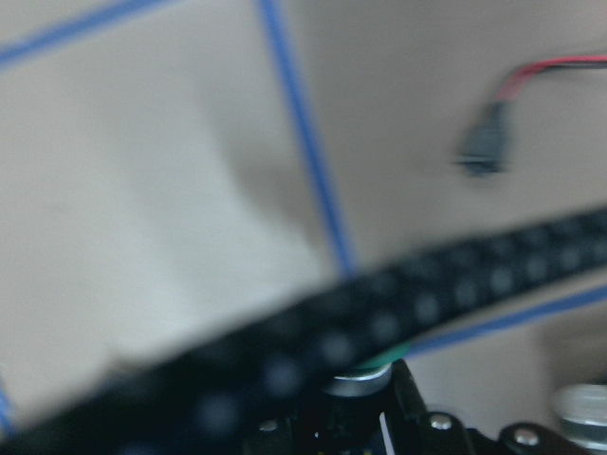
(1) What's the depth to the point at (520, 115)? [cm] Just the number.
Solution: 24.3
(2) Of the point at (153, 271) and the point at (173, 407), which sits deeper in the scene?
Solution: point at (153, 271)
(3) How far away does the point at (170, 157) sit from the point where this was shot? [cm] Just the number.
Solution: 25.0
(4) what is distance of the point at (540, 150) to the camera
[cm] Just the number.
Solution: 24.8
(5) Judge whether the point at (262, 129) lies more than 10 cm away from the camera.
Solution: Yes
